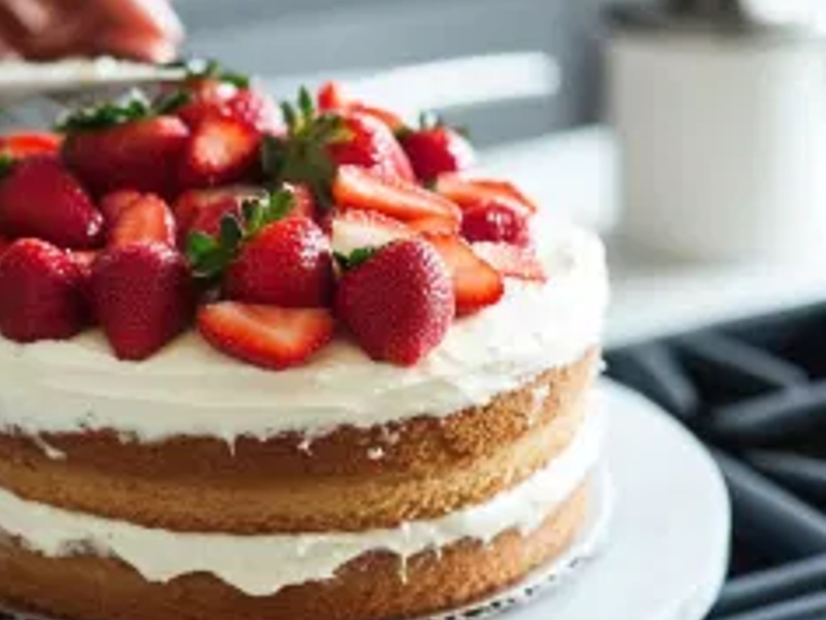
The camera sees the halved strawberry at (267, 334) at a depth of 1.27 metres.
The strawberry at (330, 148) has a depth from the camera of 1.36 metres.
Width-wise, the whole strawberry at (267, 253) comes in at 0.03 metres.
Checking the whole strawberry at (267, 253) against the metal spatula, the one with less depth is the whole strawberry.
